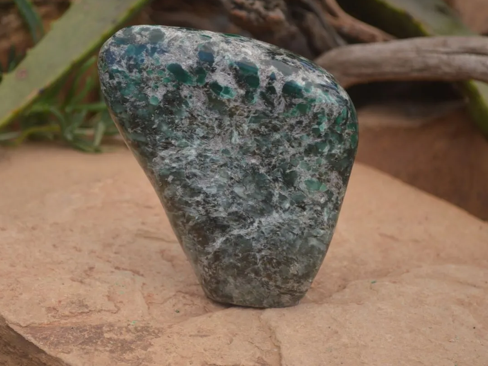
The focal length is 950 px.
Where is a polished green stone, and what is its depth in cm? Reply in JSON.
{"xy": [234, 153], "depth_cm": 36.0}
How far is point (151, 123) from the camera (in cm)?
35.8
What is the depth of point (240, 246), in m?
0.367
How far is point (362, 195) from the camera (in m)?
0.502
